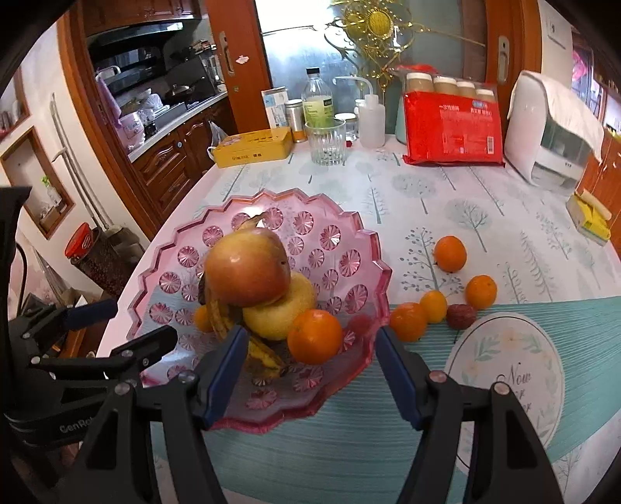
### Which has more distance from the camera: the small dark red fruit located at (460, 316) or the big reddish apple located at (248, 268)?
The small dark red fruit is the more distant one.

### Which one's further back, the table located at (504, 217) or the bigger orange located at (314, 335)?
The table, it's more distant.

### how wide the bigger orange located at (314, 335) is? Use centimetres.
roughly 4.2 cm

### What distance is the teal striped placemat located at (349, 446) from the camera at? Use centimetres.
Approximately 16.8 cm.

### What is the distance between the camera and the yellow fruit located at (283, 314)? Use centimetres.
Somewhere near 19.8 cm.

